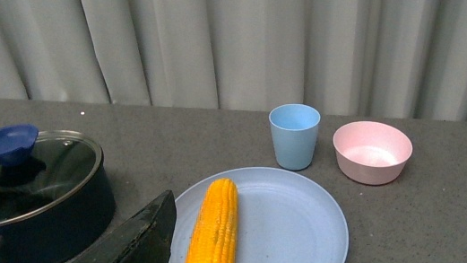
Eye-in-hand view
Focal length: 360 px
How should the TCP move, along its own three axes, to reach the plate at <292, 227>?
1 millimetre to the left / 278 millimetres down / 249 millimetres forward
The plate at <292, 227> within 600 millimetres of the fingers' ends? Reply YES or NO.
YES
